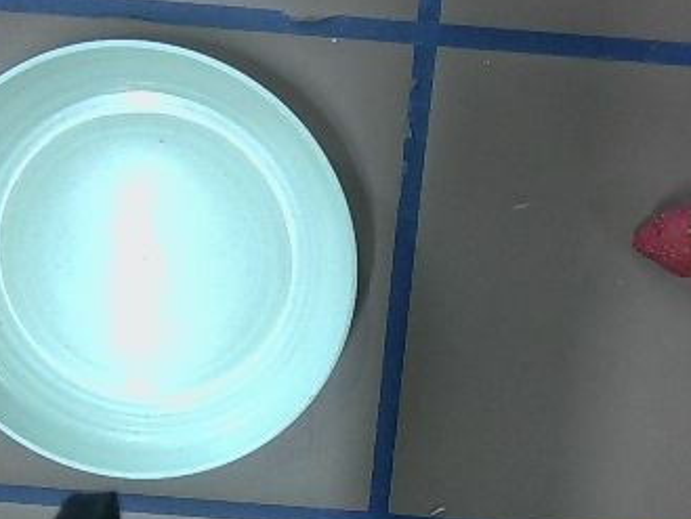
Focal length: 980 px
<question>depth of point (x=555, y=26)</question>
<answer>43.3 centimetres</answer>
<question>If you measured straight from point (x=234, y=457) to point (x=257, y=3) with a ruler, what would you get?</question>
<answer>20.6 centimetres</answer>
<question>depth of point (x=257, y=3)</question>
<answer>43.2 centimetres</answer>
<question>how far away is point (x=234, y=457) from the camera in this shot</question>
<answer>45.5 centimetres</answer>
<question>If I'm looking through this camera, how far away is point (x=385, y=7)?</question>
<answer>43.2 centimetres</answer>
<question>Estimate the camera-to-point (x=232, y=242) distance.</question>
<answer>45.0 centimetres</answer>
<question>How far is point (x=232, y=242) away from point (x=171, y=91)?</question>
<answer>7.3 centimetres</answer>
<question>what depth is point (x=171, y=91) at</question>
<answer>42.8 centimetres</answer>
